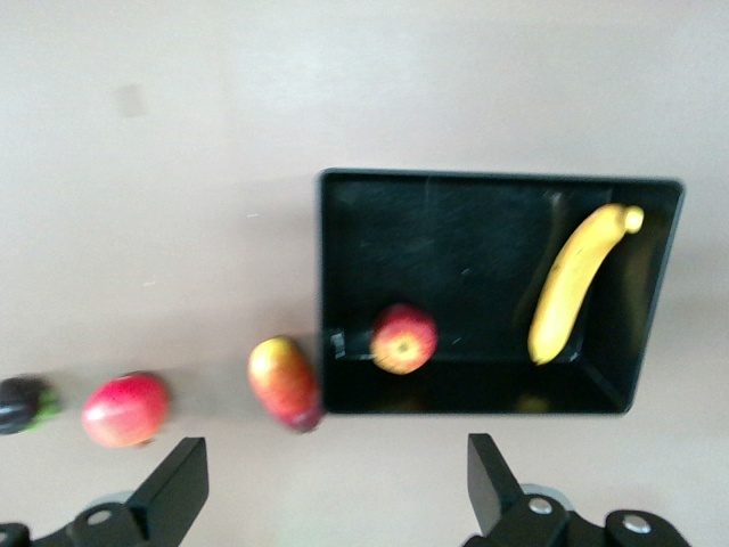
(1) Edge to edge, how wide is the apple at (404, 336)?
a) 1.6 inches
b) 2.7 inches
Solution: b)
(2) Please report the distance between the lens and the apple at (404, 336).
a) 18.0 inches
b) 9.1 inches
c) 4.7 inches
Solution: a)
(3) Taking depth into account, what's the distance between the oval red-and-yellow fruit at (285, 382) and the apple at (404, 336)?
a) 5.7 inches
b) 3.1 inches
c) 10.4 inches
d) 1.7 inches
Solution: a)
(4) What's the 3D distance the small dark fruit at (25, 405) to the box at (489, 193)?
a) 42.3 inches
b) 22.3 inches
c) 80.3 inches
Solution: b)
